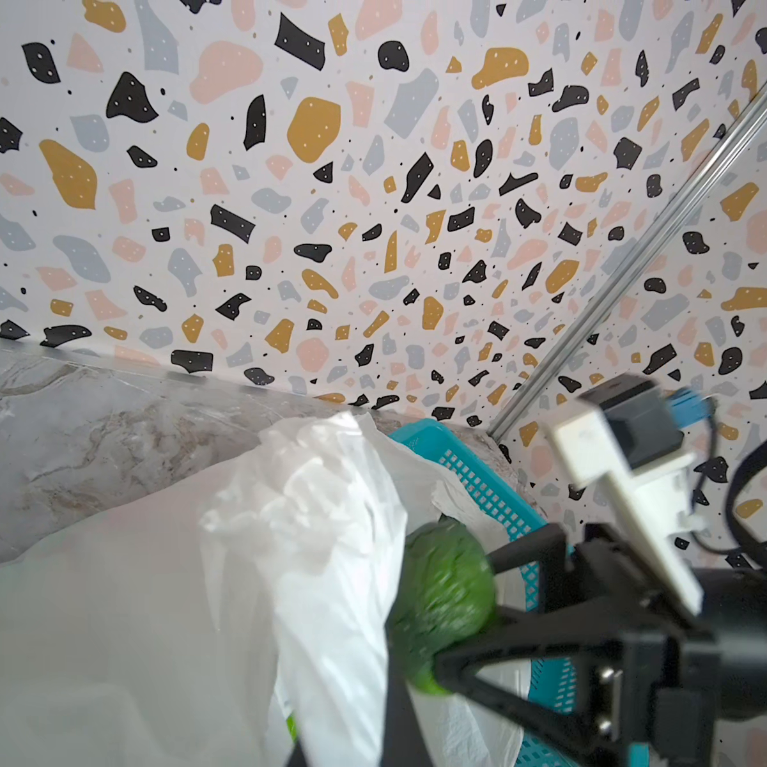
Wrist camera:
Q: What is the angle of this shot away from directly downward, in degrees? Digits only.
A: 64
